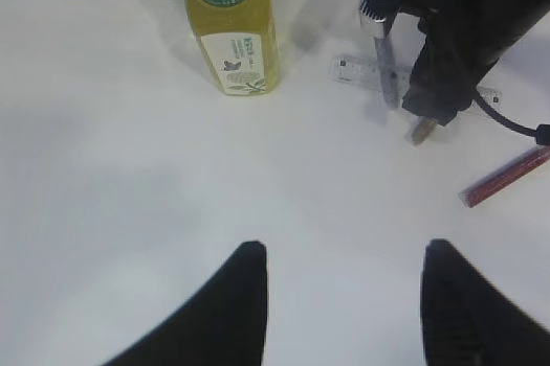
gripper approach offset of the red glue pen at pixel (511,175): 33 cm
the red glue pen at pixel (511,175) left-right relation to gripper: right
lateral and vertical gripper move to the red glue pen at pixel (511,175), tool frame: 16 cm to the right, 13 cm down
